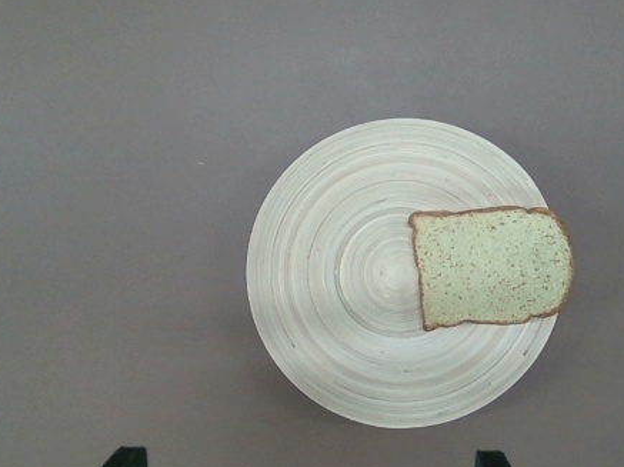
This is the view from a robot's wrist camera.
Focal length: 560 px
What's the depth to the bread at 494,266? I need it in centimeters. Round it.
About 51 cm from the camera.
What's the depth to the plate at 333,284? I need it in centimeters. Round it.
About 55 cm from the camera.
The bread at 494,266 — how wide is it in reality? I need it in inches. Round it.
Approximately 5 in.
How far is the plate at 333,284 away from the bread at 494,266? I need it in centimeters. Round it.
I'd say 16 cm.
